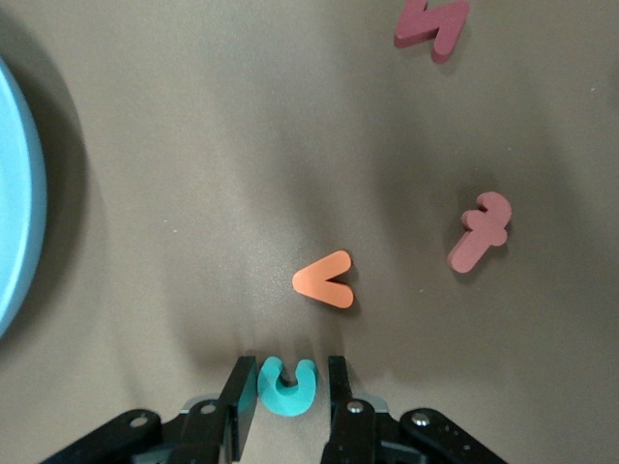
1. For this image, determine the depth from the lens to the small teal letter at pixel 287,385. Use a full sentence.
Measured from the camera, the small teal letter at pixel 287,385 is 15.8 cm away.
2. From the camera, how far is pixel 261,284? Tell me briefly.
From the lens, pixel 261,284 is about 16.0 cm away.
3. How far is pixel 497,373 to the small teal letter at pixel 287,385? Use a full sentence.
The Euclidean distance from pixel 497,373 to the small teal letter at pixel 287,385 measures 8.5 cm.
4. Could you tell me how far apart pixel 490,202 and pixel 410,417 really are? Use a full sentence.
In the real scene, pixel 490,202 and pixel 410,417 are separated by 8.5 cm, point to point.
